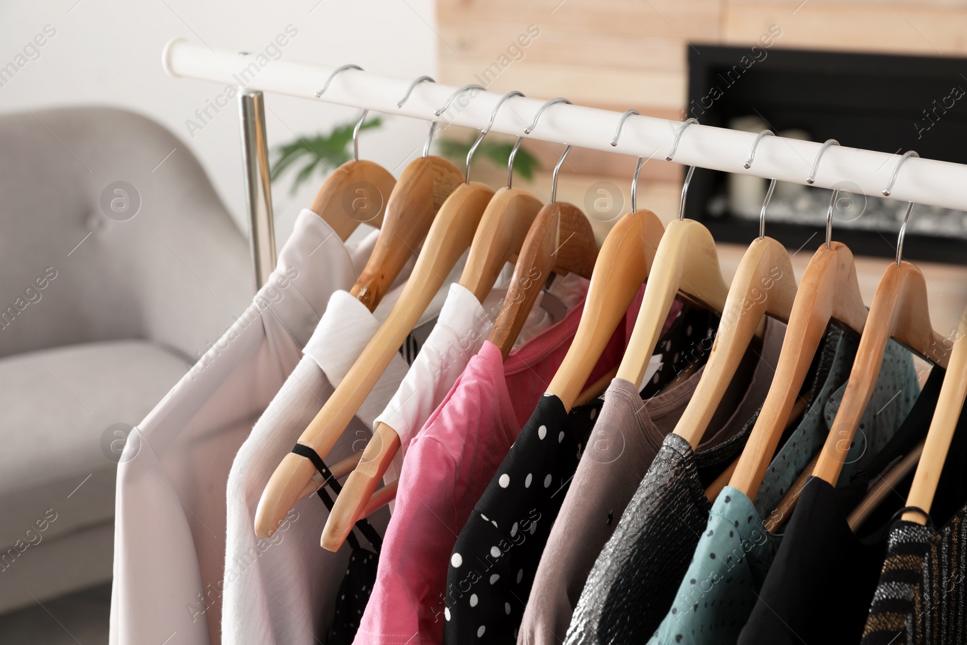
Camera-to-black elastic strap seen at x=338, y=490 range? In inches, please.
31.0 inches.
